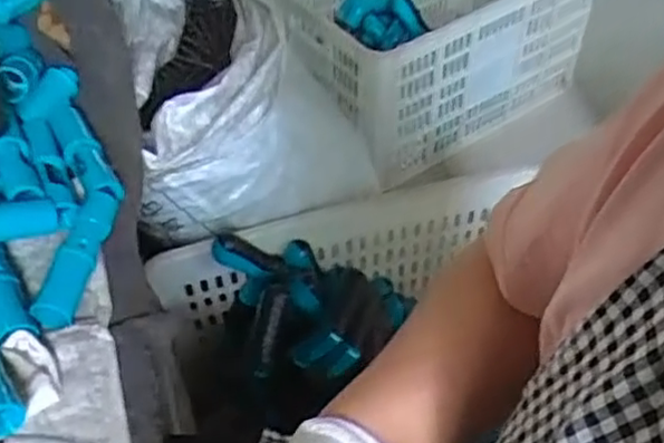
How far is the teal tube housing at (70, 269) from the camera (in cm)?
58.9
